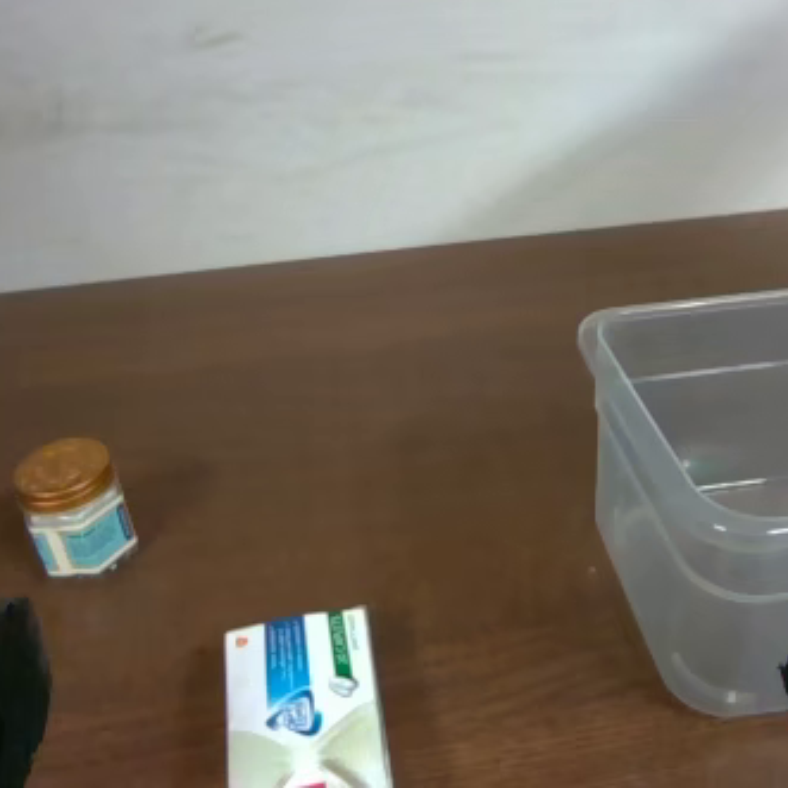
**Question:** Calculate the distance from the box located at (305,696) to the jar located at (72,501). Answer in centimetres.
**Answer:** 13.6cm or so.

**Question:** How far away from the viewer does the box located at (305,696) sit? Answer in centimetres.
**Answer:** The box located at (305,696) sits about 25.1cm away.

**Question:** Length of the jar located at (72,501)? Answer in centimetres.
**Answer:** 5.9cm or so.

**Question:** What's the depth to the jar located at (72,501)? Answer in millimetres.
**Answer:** That's 317mm.

